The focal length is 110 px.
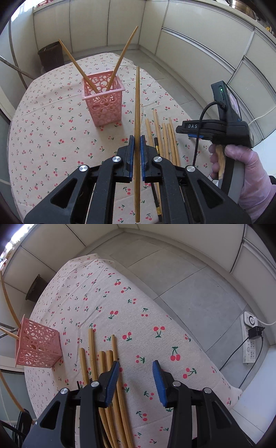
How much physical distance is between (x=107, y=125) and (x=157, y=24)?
1041 mm

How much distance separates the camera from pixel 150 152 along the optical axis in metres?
0.09

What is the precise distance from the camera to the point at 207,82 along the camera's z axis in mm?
586

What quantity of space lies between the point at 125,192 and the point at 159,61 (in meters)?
1.11

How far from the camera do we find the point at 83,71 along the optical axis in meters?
0.36

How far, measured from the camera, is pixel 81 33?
744 millimetres

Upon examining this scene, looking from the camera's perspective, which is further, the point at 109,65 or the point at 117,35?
the point at 117,35

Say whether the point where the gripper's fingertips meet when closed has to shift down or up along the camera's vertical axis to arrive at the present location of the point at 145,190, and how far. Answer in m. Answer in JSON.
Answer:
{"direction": "down", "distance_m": 0.119}

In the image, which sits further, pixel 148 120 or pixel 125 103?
pixel 125 103

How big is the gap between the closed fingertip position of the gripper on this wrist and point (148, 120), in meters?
0.15

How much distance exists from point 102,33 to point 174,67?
0.84m

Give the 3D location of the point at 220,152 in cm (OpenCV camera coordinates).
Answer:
(13.2, 6.4, 12.4)

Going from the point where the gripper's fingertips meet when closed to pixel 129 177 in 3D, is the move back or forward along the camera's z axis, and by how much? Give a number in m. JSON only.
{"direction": "back", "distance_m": 0.065}

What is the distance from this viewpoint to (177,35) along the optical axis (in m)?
0.63

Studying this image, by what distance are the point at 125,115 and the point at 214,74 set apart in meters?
0.62

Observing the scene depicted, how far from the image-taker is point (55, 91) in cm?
28.3

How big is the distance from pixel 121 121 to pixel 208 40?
2.313 ft

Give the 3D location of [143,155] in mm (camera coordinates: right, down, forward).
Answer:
(5, 37, 86)

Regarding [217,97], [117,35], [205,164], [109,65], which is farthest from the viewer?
[117,35]

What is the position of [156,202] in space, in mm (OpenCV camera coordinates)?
(37, 179, 152)

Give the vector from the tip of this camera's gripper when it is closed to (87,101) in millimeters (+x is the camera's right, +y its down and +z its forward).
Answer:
(-87, -54, 40)

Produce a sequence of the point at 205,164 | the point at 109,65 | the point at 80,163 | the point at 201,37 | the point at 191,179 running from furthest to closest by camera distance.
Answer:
the point at 201,37 → the point at 109,65 → the point at 205,164 → the point at 80,163 → the point at 191,179

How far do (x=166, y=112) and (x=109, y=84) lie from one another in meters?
0.18

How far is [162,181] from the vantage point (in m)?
0.06

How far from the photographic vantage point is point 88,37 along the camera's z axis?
822mm

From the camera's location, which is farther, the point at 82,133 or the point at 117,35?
the point at 117,35

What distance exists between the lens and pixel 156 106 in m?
0.31
